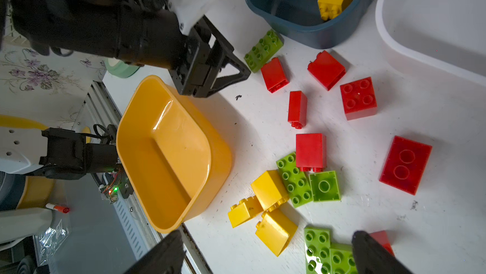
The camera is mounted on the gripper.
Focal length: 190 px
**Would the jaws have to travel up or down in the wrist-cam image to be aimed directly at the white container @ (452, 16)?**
Up

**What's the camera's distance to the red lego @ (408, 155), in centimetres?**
19.1 centimetres

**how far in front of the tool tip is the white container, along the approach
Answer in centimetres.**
17.2 centimetres

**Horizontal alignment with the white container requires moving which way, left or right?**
Right

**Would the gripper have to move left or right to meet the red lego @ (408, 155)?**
Right

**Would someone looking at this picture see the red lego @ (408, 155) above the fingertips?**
Yes

